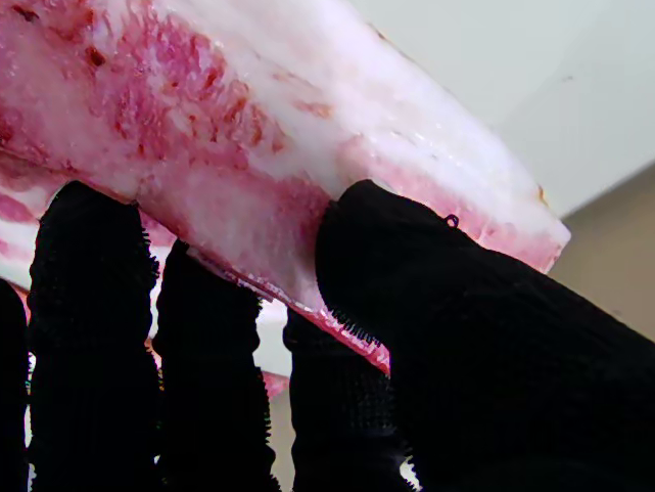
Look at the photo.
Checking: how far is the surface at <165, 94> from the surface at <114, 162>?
0.6in

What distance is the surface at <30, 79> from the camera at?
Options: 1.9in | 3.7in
3.7in

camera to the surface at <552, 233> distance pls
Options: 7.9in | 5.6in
5.6in

